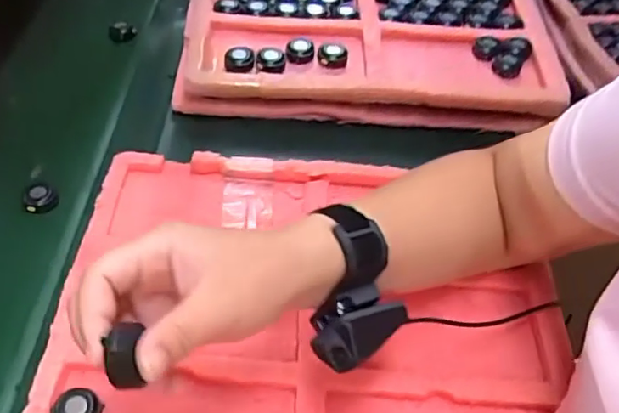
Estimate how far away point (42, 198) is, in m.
0.499
